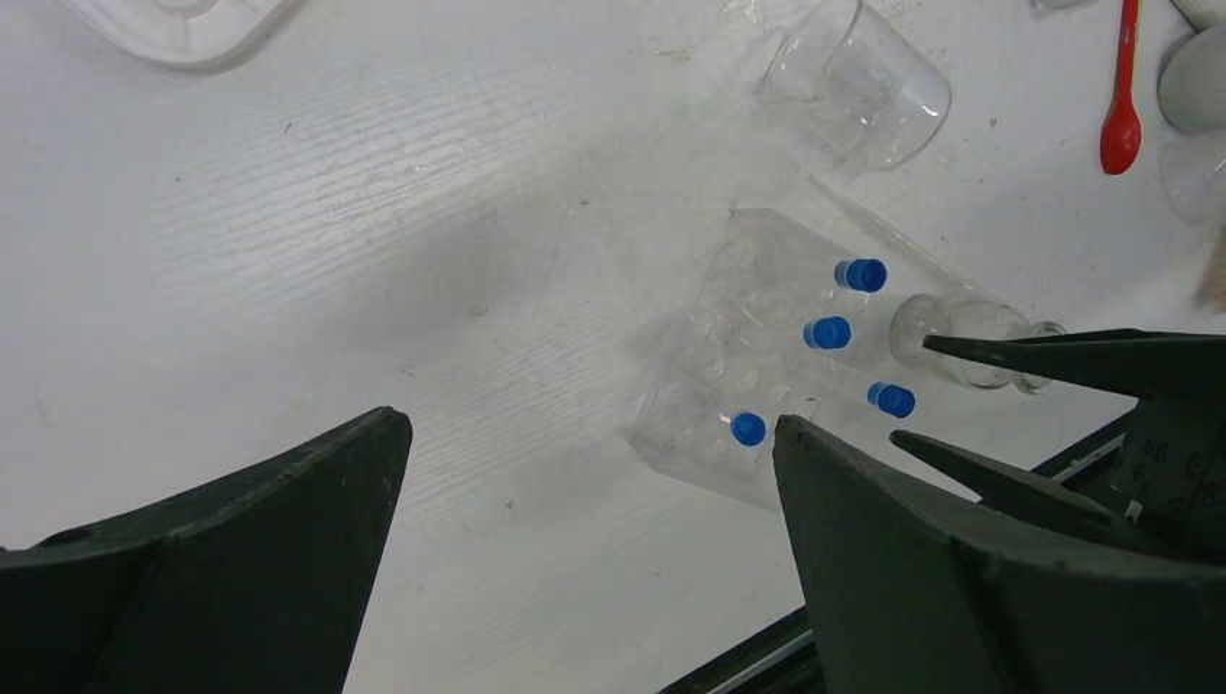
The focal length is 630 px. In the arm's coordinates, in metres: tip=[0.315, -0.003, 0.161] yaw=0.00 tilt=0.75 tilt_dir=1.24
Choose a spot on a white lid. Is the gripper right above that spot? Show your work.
White lid: at (181, 32)
Spot straight below the gripper: (509, 331)
Offset right in the picture ≈ -0.122 m
Offset up in the picture ≈ 0.121 m
Picture right, in the arm's axes = (cos(yaw), sin(yaw)) = (cos(0.00), sin(0.00)) = (1.000, 0.000)
Picture up, in the arm's axes = (-sin(yaw), cos(yaw)) = (0.000, 1.000)
Move = offset right · picture right + offset up · picture up = -0.122 · (1.000, 0.000) + 0.121 · (0.000, 1.000) = (-0.122, 0.121) m
Goal = tip + move = (0.315, -0.003) + (-0.122, 0.121) = (0.193, 0.118) m
Distance to move = √((-0.122)² + 0.121²) = 0.172 m
Lined up (within 0.02 m)? 0.172 ≥ 0.02, so no
